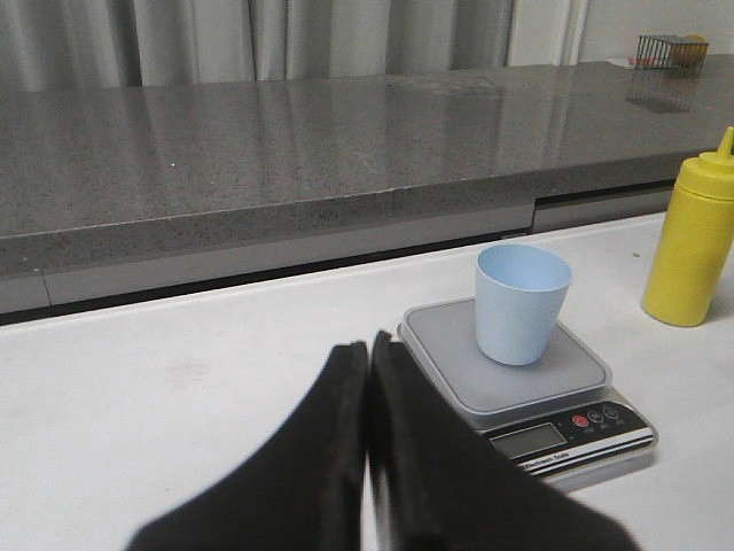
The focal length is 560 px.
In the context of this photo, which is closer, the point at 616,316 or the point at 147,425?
the point at 147,425

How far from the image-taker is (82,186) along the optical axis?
647 mm

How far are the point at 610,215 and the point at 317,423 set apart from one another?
816 mm

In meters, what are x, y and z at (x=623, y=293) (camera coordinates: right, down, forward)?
(0.289, 0.049, 0.641)

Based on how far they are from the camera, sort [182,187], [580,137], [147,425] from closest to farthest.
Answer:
[147,425]
[182,187]
[580,137]

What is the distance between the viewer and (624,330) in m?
0.580

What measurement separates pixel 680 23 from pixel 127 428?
1.556 m

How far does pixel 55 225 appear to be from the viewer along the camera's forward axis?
557 mm

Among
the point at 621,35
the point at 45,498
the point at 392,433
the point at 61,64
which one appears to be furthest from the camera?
the point at 621,35

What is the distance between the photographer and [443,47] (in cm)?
126.5

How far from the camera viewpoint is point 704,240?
0.533m

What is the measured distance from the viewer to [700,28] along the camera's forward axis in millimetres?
1457

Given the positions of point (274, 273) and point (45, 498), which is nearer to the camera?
point (45, 498)

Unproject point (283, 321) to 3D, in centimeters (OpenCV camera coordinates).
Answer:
(-8.8, 7.5, 58.5)

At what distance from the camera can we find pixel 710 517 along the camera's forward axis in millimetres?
392

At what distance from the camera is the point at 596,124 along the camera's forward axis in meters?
0.906

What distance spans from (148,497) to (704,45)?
1479mm

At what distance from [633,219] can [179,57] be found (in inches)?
34.07

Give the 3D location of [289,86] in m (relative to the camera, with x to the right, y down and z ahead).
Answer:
(-0.155, -0.324, 1.118)

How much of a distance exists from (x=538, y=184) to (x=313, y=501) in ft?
2.343

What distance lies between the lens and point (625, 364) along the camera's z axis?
1.747 feet

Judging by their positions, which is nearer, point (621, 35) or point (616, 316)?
point (616, 316)

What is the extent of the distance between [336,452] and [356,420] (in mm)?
13
